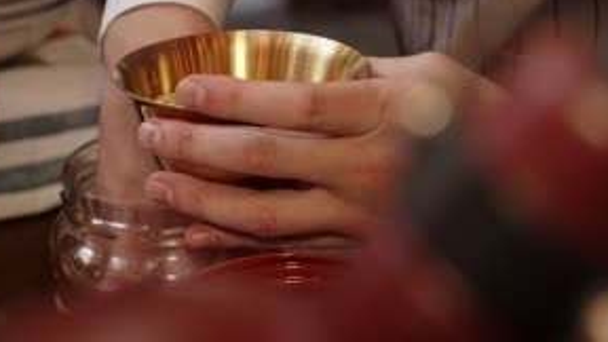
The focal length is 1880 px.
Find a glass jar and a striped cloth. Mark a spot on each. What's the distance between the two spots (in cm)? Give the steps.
Glass jar: at (115, 237), depth: about 95.0 cm
Striped cloth: at (13, 159), depth: about 115.0 cm
Difference in the image plane: about 8.6 cm
Depth difference = 115.0 - 95.0 = 20.0 cm
Distance = sqrt(difference in the image plane^2 + depth difference^2) = sqrt(8.6^2 + 20.0^2) = 21.8 cm
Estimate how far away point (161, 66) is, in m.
0.983
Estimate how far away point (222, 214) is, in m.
0.955
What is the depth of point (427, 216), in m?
0.522
